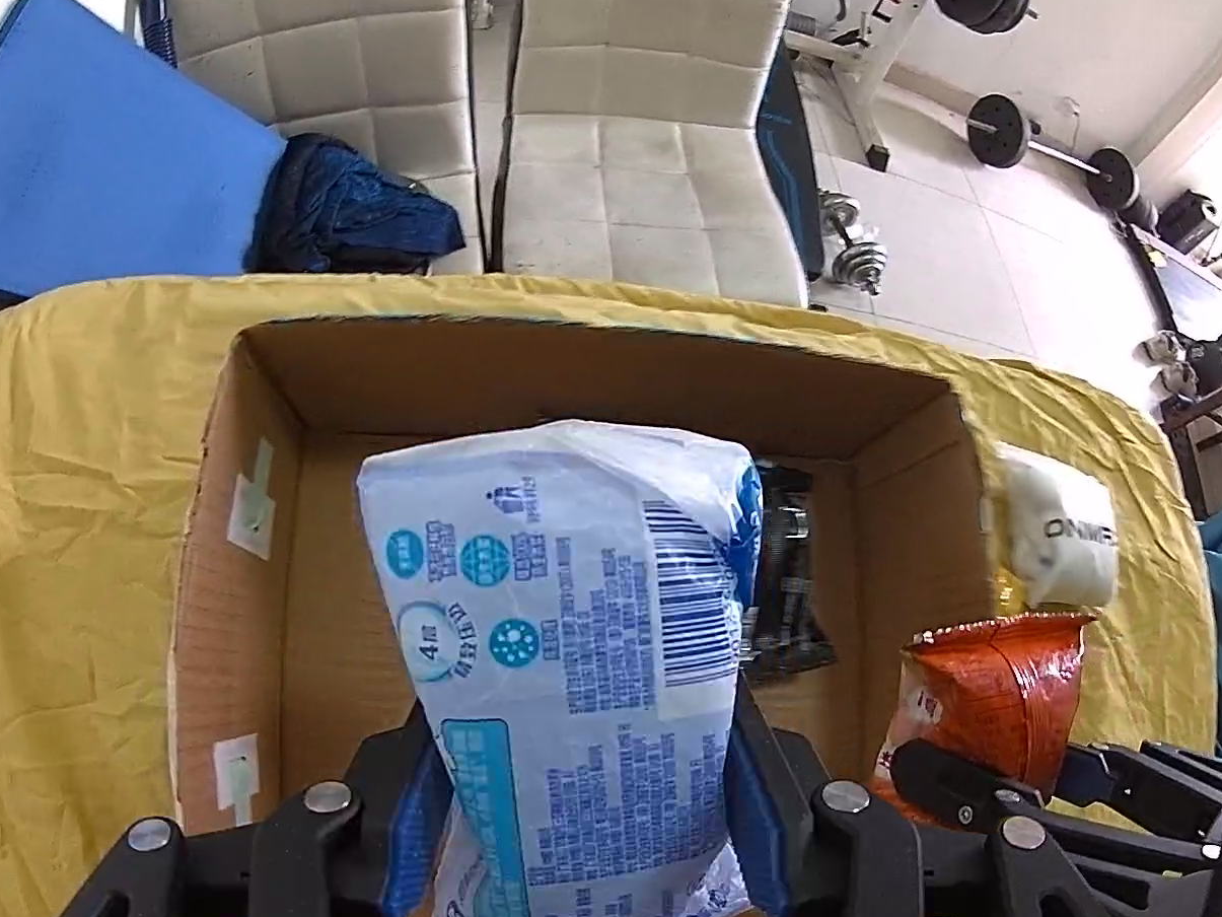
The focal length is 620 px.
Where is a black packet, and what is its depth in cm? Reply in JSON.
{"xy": [792, 575], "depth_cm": 29.6}
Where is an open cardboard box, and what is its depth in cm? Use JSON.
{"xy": [231, 558], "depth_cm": 22.7}
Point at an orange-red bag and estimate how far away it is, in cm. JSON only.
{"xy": [998, 688], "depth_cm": 12.7}
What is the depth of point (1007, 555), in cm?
35.3
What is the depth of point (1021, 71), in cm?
142.6
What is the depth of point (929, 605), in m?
0.27
